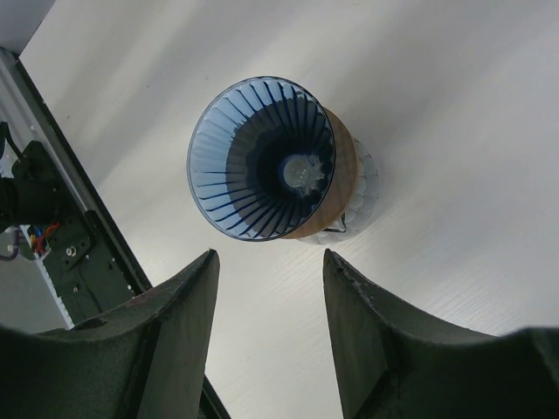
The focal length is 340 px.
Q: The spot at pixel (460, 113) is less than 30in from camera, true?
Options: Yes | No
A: Yes
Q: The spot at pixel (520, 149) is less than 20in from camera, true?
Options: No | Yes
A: Yes
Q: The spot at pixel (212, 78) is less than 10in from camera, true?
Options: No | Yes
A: No
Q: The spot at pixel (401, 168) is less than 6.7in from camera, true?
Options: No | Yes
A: No
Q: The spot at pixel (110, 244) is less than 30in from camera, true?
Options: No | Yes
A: Yes
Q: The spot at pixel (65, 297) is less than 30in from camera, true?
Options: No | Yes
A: Yes
